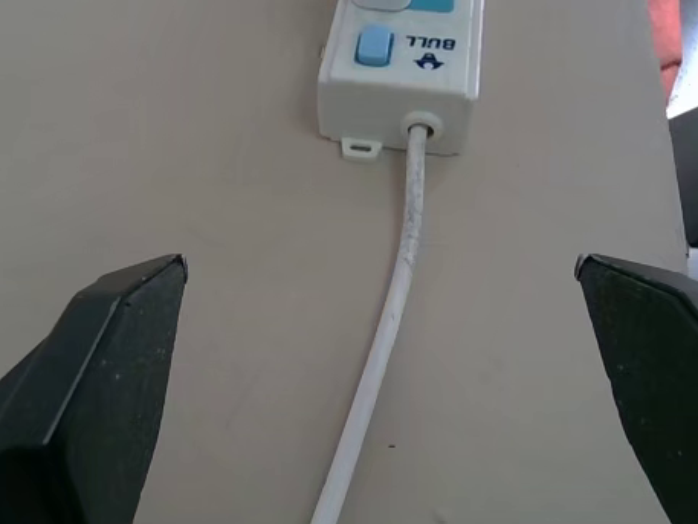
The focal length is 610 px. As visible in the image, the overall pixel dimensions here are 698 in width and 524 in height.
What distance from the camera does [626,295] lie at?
8.9cm

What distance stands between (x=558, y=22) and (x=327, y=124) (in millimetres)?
128

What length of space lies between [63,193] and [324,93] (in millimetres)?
108

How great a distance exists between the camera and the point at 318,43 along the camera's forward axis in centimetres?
26.9

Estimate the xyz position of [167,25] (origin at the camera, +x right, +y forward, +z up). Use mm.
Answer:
(-85, 274, 111)

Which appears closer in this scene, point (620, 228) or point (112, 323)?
point (112, 323)

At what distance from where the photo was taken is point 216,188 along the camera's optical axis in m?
0.231

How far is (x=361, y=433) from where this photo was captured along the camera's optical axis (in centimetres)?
18.1

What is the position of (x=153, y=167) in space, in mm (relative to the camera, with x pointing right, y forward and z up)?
(-78, 235, 38)

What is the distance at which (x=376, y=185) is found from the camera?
23.2 cm

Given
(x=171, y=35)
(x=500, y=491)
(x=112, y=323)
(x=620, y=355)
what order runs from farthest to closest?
(x=171, y=35) → (x=500, y=491) → (x=620, y=355) → (x=112, y=323)

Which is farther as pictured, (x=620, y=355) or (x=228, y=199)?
(x=228, y=199)

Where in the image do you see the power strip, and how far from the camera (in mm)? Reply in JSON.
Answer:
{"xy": [408, 52], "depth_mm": 218}

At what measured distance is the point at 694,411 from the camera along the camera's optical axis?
0.075 metres

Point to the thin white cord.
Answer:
(393,306)

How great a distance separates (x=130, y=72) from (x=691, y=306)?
247mm

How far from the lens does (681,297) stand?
0.077 meters

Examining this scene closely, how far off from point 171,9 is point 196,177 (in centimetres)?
10.3

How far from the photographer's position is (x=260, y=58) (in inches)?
10.38
